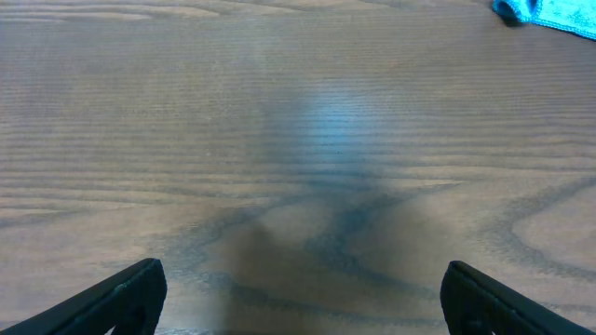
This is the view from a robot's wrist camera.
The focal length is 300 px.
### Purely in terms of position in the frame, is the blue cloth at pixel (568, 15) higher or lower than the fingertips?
higher

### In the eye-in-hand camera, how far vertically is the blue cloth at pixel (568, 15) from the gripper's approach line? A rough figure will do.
8 centimeters up

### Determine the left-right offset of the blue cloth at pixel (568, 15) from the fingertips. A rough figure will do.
24 centimeters right

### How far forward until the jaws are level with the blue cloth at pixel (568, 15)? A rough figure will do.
~23 centimeters

